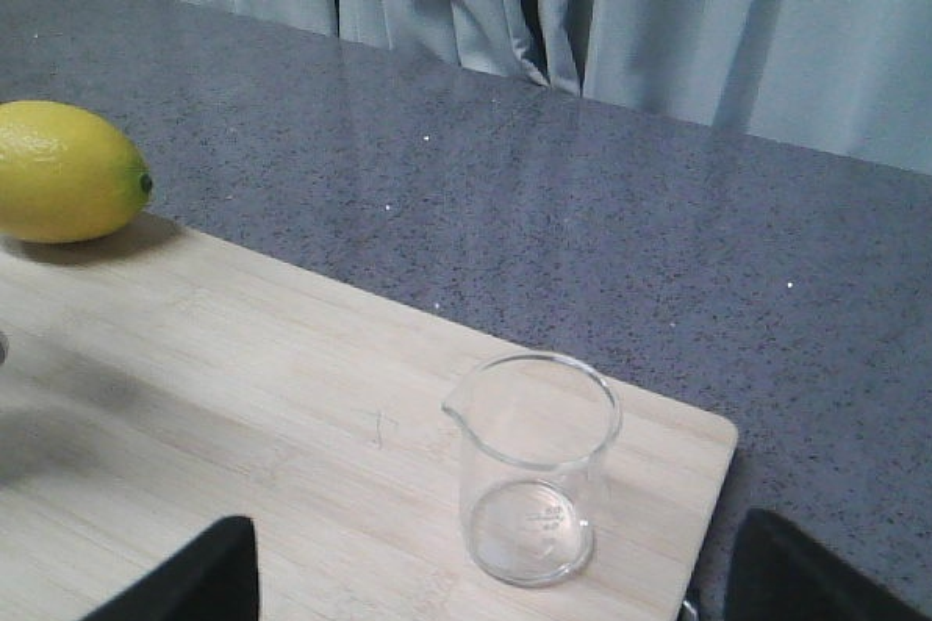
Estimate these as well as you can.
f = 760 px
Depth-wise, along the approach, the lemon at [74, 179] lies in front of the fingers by 24.7 cm.
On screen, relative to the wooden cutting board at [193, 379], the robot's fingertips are lower.
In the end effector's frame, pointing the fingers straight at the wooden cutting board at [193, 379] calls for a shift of 12.4 cm left and 4.6 cm down.
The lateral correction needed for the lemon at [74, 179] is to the left.
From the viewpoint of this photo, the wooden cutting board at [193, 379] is 31.0 cm away.
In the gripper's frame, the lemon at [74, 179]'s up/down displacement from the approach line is 2.6 cm up.
